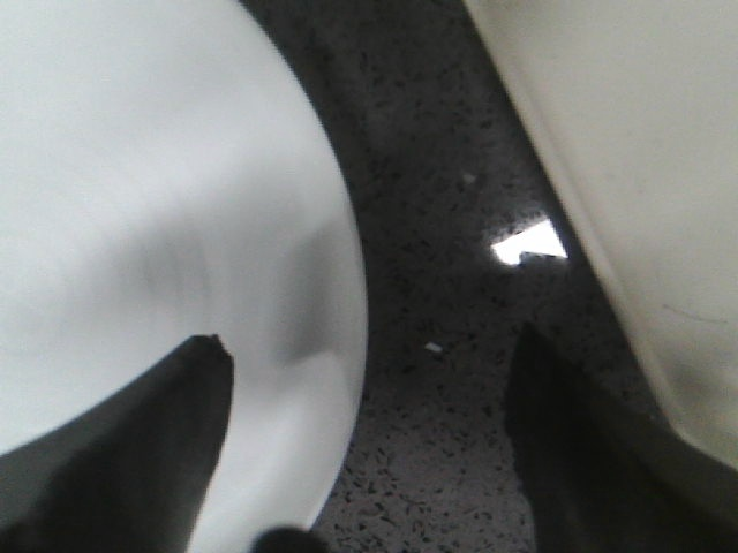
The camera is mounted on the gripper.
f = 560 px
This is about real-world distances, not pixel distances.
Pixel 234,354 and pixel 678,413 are 4 in apart.
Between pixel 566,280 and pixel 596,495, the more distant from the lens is pixel 566,280.
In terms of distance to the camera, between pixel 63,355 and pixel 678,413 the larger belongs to pixel 63,355.
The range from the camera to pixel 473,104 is 5 in.
